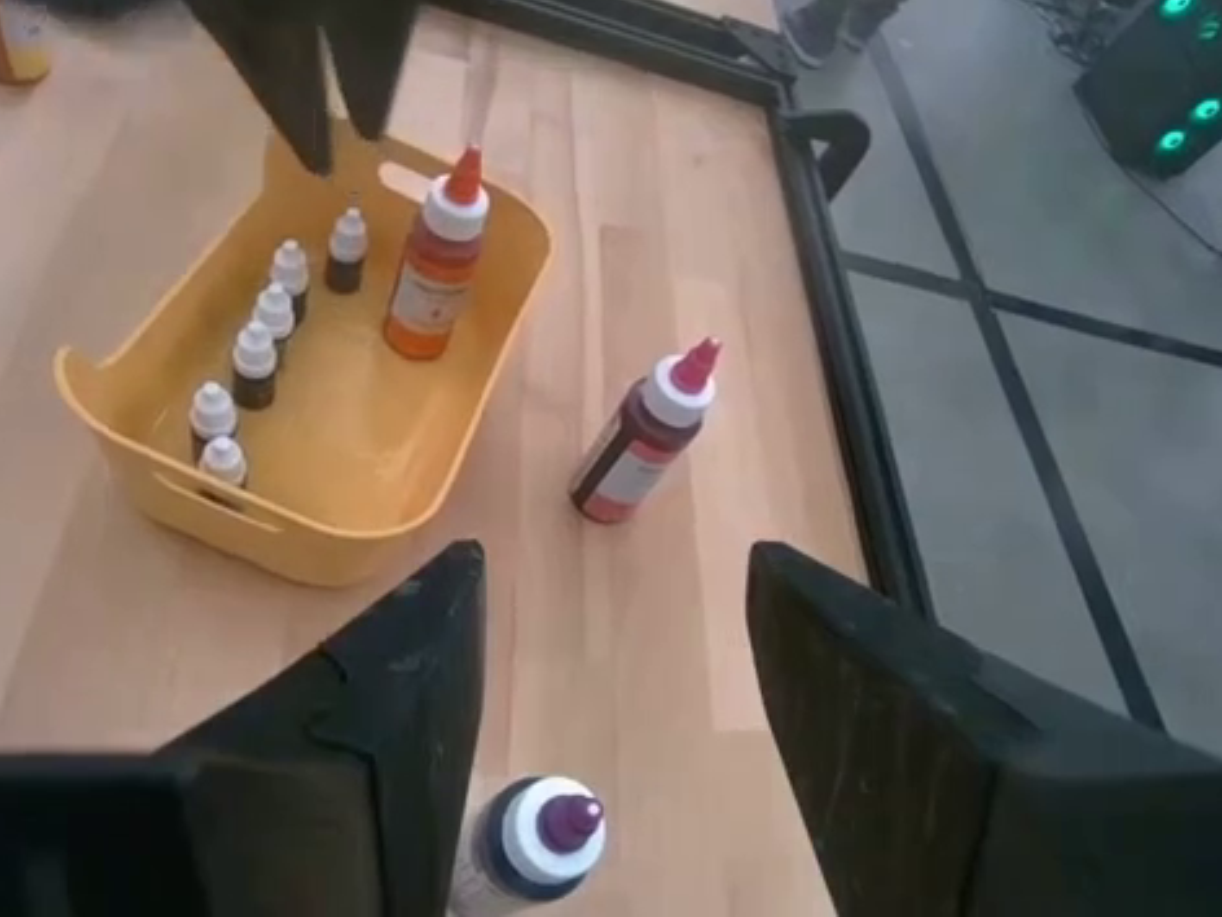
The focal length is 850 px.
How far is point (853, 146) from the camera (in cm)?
64.3
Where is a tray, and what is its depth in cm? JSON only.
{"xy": [358, 441], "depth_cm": 39.2}
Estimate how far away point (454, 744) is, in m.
0.09
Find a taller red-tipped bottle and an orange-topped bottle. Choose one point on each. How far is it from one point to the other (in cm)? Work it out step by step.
Taller red-tipped bottle: pixel (653, 428), depth ≈ 35.7 cm
Orange-topped bottle: pixel (446, 239), depth ≈ 36.9 cm
Difference in the image plane ≈ 12.1 cm
Depth difference = 36.9 - 35.7 = 1.2 cm
Distance = √(difference in the image plane² + depth difference²) = √(12.1² + 1.2²) = 12.2 cm
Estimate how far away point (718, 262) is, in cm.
55.5
